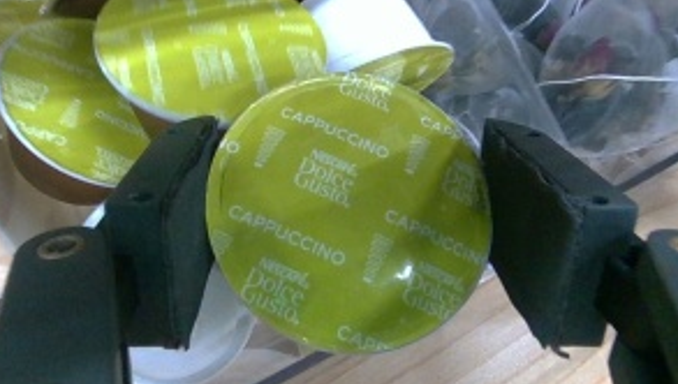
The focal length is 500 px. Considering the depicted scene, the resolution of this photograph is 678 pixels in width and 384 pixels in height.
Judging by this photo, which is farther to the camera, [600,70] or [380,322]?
[600,70]

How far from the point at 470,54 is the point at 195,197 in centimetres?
11.0

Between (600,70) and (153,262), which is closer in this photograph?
(153,262)

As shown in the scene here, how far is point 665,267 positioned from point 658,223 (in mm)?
180

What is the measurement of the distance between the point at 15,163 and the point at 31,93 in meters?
0.023

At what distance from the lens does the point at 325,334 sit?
3.09 inches

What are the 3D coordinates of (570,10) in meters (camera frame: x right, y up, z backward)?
(0.083, 0.066, -0.180)

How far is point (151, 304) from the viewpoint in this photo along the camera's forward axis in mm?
71

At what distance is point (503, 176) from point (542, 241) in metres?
0.016

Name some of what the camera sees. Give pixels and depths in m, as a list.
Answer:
- green-lidded cappuccino capsule (336, 244): 0.081 m

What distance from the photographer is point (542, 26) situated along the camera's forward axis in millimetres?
177

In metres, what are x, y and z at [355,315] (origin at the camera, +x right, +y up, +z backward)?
(0.002, -0.019, -0.080)

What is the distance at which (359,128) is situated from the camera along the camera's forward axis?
0.088 metres

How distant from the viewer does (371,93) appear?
91 mm

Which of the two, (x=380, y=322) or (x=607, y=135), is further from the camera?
(x=607, y=135)

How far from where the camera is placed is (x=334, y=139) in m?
0.087

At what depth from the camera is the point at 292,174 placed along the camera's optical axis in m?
0.084

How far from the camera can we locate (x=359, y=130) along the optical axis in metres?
0.088
